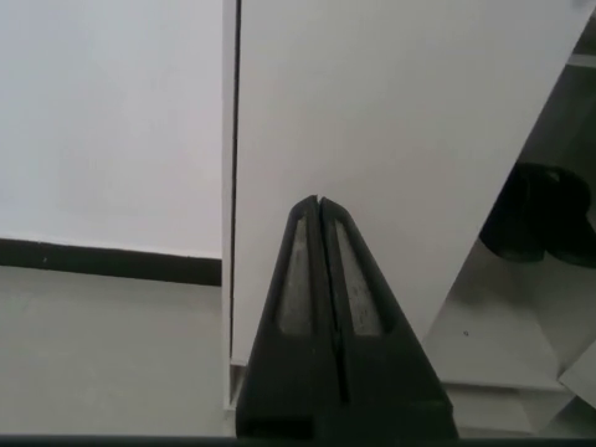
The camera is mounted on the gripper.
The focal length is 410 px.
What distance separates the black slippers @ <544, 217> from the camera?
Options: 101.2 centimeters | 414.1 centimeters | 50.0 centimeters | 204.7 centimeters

50.0 centimeters

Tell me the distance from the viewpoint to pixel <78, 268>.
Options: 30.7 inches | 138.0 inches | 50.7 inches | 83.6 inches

30.7 inches

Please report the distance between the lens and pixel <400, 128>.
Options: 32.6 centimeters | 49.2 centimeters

32.6 centimeters

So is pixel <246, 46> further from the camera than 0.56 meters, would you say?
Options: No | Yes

No

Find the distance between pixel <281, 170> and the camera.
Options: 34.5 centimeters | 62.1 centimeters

34.5 centimeters

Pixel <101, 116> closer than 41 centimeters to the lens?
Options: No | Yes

No

